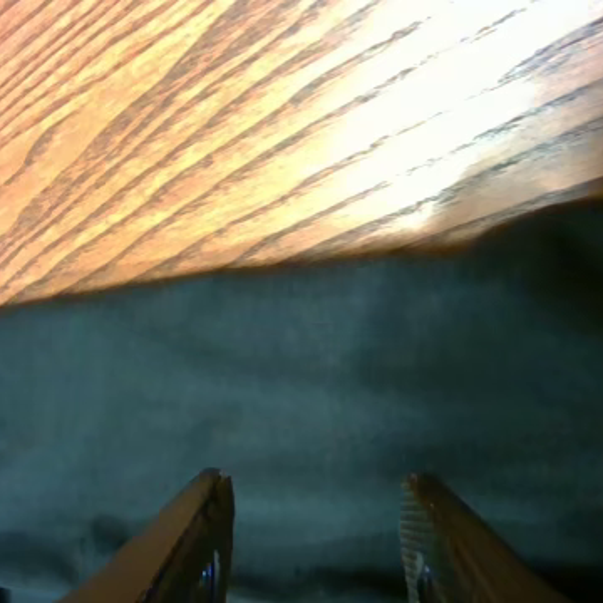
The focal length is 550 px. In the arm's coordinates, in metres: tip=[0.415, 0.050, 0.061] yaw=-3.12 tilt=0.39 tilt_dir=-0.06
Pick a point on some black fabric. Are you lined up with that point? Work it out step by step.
Black fabric: pixel (597, 367)
Spot straight below the gripper: (409, 334)
Error right in the picture ≈ 0.049 m
Error up in the picture ≈ 0.001 m
Picture right, in the arm's axes = (cos(yaw), sin(yaw)) = (cos(-3.12), sin(-3.12)) = (-1.000, -0.022)
Picture up, in the arm's axes = (-sin(yaw), cos(yaw)) = (0.022, -1.000)
Move = error right × picture right + error up × picture up = 0.049 × (-1.000, -0.022) + 0.001 × (0.022, -1.000) = (-0.049, -0.002) m
New position = tip + move = (0.415, 0.050) + (-0.049, -0.002) = (0.366, 0.048) m
Length of the move = √((-0.049)² + (-0.002)²) = 0.049 m
Lined up (within 0.02 m)? 0.049 ≥ 0.02, so no
